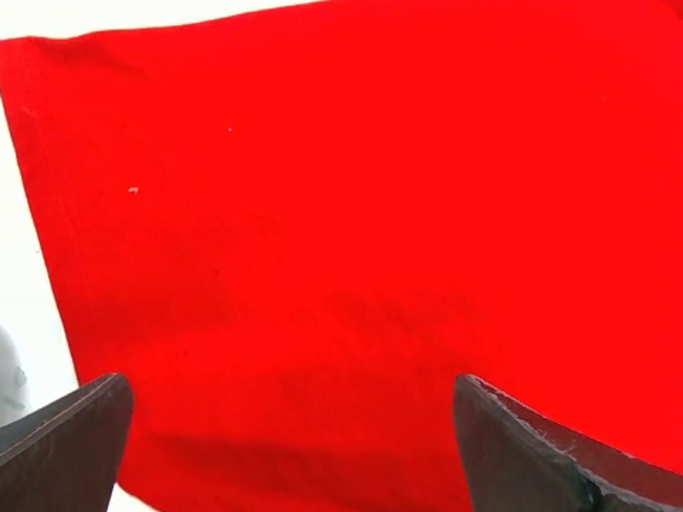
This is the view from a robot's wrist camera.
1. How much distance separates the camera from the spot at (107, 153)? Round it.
About 0.27 m from the camera.
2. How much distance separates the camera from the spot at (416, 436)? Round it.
About 0.29 m from the camera.
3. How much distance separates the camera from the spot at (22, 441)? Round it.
About 0.09 m from the camera.
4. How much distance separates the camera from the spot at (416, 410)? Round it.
About 0.29 m from the camera.
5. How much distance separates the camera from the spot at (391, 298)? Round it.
About 0.29 m from the camera.
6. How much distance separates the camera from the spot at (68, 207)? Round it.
About 0.26 m from the camera.
